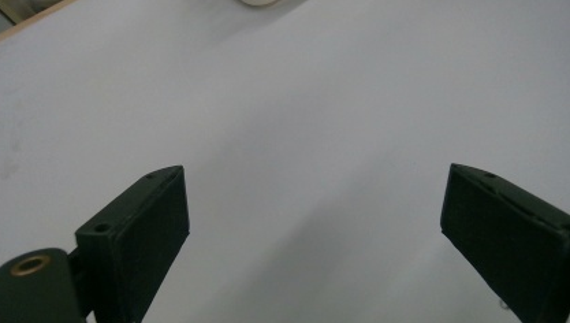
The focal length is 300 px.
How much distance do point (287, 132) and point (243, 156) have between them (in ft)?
0.102

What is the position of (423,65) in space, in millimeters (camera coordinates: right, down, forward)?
(91, -64, 195)

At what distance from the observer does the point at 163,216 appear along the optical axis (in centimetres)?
8.1

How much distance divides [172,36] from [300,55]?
0.385ft

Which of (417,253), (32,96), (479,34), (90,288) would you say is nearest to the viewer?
(90,288)

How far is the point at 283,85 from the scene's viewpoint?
8.06 inches

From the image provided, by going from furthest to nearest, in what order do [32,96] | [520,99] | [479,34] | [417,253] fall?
[32,96] > [479,34] > [520,99] > [417,253]

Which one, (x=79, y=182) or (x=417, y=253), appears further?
(x=79, y=182)

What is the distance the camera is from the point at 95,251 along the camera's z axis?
0.060 meters

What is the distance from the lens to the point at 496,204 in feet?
0.244

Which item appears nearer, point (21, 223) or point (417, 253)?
point (417, 253)

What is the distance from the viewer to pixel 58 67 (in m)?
0.256

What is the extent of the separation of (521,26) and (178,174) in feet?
0.781

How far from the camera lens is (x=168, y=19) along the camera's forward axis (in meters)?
0.266

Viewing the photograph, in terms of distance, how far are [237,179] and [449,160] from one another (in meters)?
0.118

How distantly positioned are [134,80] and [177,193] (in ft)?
0.600

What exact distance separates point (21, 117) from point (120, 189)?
0.426 feet

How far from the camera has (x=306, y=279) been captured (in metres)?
0.141

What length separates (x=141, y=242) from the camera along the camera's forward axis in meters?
0.069

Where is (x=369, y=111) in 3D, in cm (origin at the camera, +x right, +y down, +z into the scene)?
(5.2, -3.1, 18.3)

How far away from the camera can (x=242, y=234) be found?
157mm

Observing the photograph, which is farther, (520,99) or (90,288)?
(520,99)

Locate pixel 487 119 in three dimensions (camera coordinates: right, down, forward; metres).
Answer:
(0.115, -0.024, 0.168)
